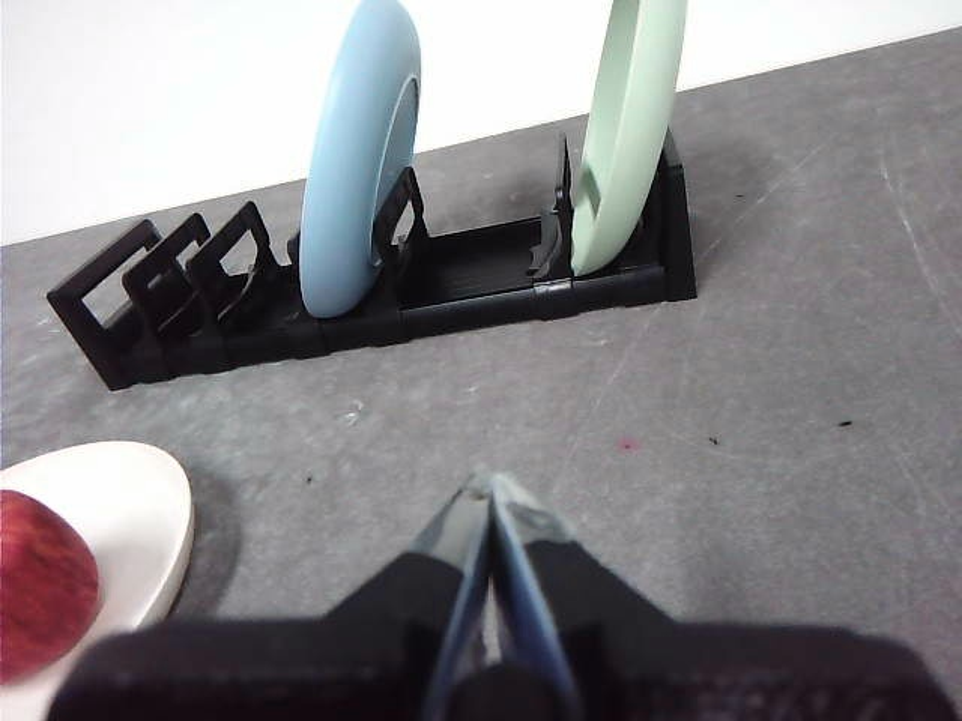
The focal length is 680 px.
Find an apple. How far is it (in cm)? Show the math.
Position in the image: (48, 567)
Opposite edges: (49, 508), (49, 663)
Span in pixels = 663 - 508 = 155 px
Physical span ≈ 6.1 cm
Distance from the camera = focal length · physical span / span in pixels = 680 · 6.1 / 155 = 26.8 cm
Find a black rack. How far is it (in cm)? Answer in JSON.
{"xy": [191, 319], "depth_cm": 48.8}
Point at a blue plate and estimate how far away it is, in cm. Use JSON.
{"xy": [369, 119], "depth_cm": 34.4}
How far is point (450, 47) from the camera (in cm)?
69.5
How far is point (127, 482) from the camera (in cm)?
35.2
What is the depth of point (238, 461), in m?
0.368
